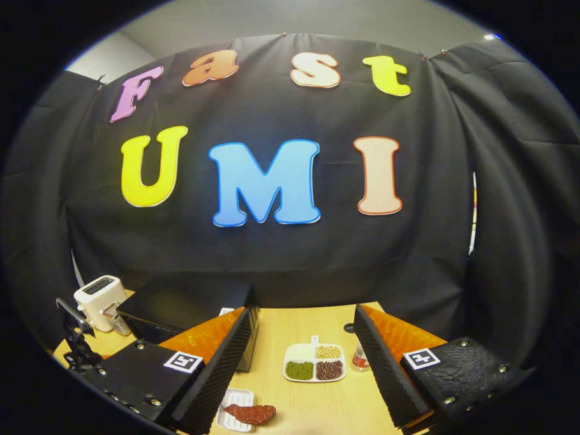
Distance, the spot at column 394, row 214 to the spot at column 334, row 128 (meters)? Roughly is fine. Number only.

0.38

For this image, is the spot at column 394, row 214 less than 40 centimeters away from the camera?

no

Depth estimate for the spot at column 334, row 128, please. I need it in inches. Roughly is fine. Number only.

24

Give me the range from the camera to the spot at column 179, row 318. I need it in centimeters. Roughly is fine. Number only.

36

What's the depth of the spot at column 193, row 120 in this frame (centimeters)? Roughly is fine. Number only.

58

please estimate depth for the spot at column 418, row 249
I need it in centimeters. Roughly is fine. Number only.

63

